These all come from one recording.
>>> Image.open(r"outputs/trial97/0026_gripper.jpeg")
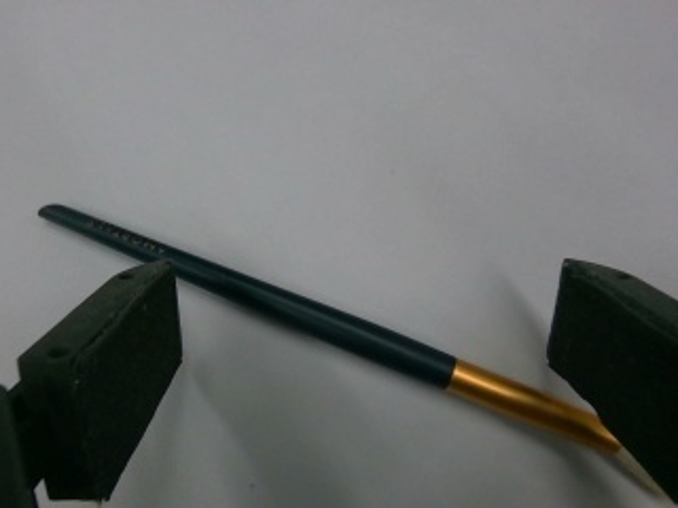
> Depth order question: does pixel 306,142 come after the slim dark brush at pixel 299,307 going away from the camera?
Yes.
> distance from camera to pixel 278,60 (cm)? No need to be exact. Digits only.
14
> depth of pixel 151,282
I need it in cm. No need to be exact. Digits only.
8
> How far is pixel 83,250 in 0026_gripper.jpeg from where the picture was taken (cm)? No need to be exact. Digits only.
11
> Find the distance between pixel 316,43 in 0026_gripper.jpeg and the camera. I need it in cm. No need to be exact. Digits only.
14
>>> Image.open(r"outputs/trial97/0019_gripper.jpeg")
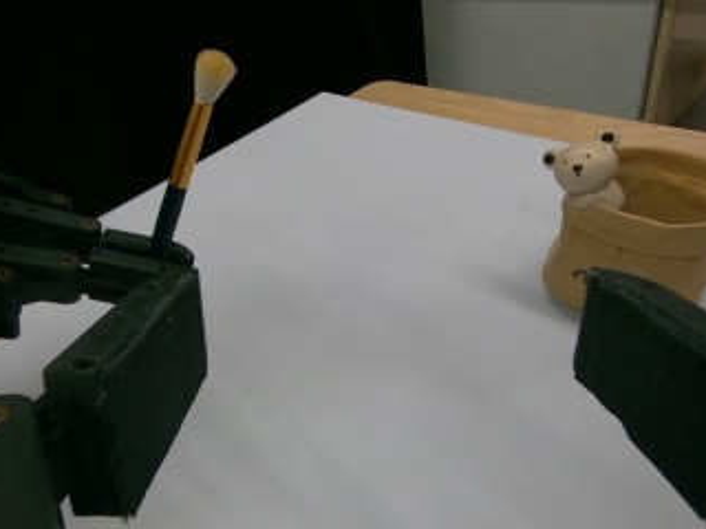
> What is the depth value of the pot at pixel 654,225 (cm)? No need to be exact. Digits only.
21
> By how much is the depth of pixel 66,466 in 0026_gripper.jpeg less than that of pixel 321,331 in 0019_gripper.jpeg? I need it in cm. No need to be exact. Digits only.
25
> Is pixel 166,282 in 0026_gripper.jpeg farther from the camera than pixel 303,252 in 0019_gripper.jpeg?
No.
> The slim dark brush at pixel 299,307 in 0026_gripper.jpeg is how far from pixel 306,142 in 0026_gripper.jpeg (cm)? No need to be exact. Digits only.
5
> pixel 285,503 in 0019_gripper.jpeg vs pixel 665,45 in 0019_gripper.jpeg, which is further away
pixel 665,45 in 0019_gripper.jpeg
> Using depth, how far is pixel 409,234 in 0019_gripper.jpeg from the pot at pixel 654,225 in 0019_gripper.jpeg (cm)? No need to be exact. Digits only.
18
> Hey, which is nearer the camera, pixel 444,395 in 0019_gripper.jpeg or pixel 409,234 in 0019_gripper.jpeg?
pixel 444,395 in 0019_gripper.jpeg
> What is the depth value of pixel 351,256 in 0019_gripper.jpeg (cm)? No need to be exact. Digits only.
36
